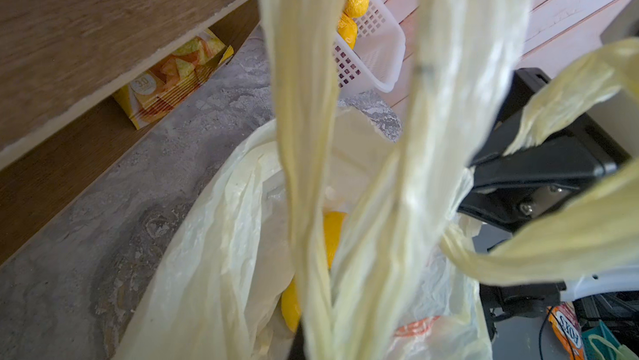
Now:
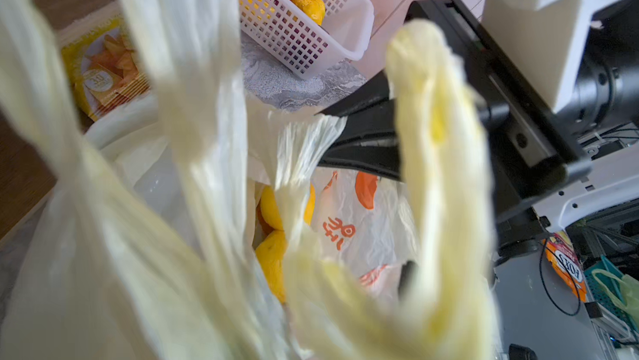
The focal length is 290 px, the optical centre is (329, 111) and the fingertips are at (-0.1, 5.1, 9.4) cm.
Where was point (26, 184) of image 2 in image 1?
[64, 179]
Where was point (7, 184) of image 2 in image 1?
[46, 178]
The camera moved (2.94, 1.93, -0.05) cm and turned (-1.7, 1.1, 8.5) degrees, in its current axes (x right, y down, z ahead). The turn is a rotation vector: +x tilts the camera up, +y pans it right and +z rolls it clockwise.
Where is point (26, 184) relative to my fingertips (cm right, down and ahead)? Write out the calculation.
Match in image 1: (64, 179)
Lens distortion: small
Corrected for the turn = (64, 179) rotated by (1.7, -1.1, -8.5) degrees = (69, 210)
Shift in x = 69 - 26 = 43 px
Pixels from centre = 69 - 329 = -260 px
Depth = (focal length * move right - pixels from centre * move ahead) / shift = (290 * 2.94 - (-260) * (-0.05)) / 43 = (852.6 - 13) / 43 = 839.6 / 43 = 19.5 cm
Right of the camera: about -20.5 cm
Down from the camera: about 4.5 cm
Offset = (right, down, depth) - fingertips = (-20.5, 4.5, 19.5) - (-0.1, 5.1, 9.4) = (-20.4, -0.6, 10.1) cm
Would the fingertips close on that exact spot? no
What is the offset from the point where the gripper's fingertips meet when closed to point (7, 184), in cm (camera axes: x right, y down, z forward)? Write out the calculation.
Match in image 1: (46, 178)
Lens distortion: small
Corrected for the turn = (46, 178) rotated by (1.7, -1.1, -8.5) degrees = (50, 212)
Shift in x = 50 - 7 = 43 px
Pixels from centre = 50 - 329 = -279 px
Depth = (focal length * move right - pixels from centre * move ahead) / shift = (290 * 2.94 - (-279) * (-0.05)) / 43 = (852.6 - 13.95) / 43 = 838.65 / 43 = 19.5 cm
Right of the camera: about -21.8 cm
Down from the camera: about 4.5 cm
Offset = (right, down, depth) - fingertips = (-21.8, 4.5, 19.5) - (-0.1, 5.1, 9.4) = (-21.7, -0.6, 10.1) cm
Would the fingertips close on that exact spot? no
